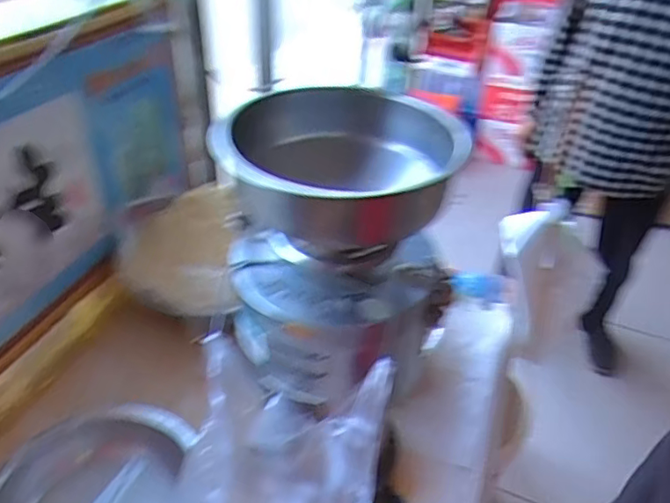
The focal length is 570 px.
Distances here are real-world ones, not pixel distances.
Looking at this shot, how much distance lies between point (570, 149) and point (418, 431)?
31.13 inches

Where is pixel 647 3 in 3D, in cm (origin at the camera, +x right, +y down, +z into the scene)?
(66.6, -53.0, 120.5)

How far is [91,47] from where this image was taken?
101.6 cm

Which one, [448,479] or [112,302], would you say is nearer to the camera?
[448,479]

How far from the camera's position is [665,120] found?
4.357 feet

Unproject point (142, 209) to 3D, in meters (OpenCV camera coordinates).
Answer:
(-0.426, -0.092, 1.248)

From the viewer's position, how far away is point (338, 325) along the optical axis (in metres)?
0.608

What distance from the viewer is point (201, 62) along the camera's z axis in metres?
1.313

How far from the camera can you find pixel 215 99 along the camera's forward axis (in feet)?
4.496

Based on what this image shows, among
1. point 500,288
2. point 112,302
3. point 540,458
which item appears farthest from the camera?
point 540,458

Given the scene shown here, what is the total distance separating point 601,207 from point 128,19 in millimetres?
1186

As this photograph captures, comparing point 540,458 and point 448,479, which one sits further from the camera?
point 540,458

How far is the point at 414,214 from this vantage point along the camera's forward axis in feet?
1.868

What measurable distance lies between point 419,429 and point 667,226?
180.1cm

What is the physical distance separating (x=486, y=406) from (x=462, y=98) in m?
1.915

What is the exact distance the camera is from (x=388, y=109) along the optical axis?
0.696 meters

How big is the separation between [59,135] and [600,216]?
1.281 meters

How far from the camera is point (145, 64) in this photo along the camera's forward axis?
1.167 m

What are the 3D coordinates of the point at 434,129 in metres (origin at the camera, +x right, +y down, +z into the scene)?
(0.119, -0.146, 0.676)

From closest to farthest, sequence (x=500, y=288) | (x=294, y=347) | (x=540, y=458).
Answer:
(x=294, y=347) → (x=500, y=288) → (x=540, y=458)

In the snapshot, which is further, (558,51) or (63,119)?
(558,51)

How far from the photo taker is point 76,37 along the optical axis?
96.9 cm

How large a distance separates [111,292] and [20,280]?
0.674ft
